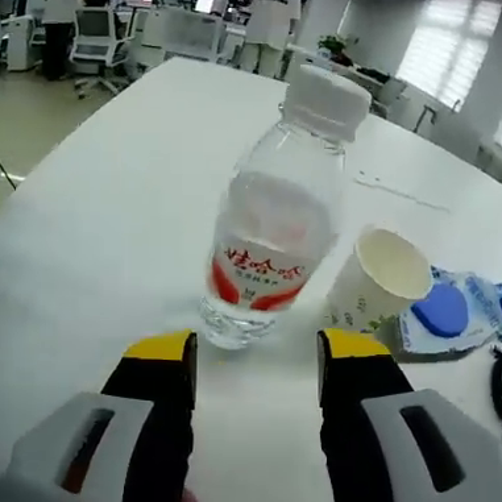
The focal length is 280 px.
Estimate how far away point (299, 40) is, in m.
5.06
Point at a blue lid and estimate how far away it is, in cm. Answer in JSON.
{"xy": [442, 311], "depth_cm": 24.9}
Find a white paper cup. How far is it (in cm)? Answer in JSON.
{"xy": [386, 274], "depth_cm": 21.1}
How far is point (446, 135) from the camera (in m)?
1.56
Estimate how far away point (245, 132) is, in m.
0.47
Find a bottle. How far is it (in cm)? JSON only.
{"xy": [281, 206], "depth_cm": 10.5}
